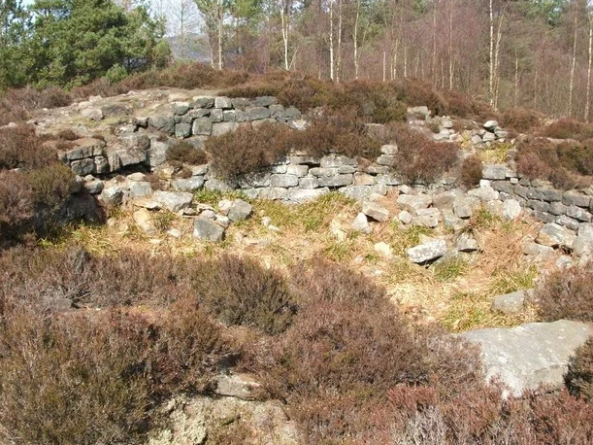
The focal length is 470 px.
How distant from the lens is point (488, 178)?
8981mm

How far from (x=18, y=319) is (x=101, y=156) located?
5055 mm

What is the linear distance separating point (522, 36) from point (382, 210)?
18500 millimetres

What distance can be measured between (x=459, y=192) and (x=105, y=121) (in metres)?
6.98

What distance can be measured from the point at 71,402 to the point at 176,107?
295 inches

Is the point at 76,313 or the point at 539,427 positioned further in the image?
the point at 76,313

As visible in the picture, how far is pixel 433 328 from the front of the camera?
14.6 ft

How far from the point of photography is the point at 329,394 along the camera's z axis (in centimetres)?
328

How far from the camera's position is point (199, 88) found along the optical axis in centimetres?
1106

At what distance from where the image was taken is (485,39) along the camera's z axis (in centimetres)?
1874

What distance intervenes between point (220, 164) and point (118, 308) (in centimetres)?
481

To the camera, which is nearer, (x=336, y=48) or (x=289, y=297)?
(x=289, y=297)

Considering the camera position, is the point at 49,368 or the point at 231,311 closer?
the point at 49,368

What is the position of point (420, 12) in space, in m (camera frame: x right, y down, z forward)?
(6.45, -10.91, 24.35)

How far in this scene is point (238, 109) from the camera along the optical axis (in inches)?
381

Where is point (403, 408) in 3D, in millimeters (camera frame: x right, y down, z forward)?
(709, 1236, 3117)

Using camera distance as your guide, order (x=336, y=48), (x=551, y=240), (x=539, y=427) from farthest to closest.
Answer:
(x=336, y=48)
(x=551, y=240)
(x=539, y=427)

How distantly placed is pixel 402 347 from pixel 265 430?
127 cm

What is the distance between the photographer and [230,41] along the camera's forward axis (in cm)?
2301

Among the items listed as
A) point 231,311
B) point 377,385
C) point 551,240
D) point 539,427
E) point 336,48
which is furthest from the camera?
point 336,48

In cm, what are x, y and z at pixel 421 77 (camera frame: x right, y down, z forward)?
(473, -548, 1772)

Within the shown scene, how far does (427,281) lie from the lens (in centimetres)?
668

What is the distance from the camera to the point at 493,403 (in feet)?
9.26
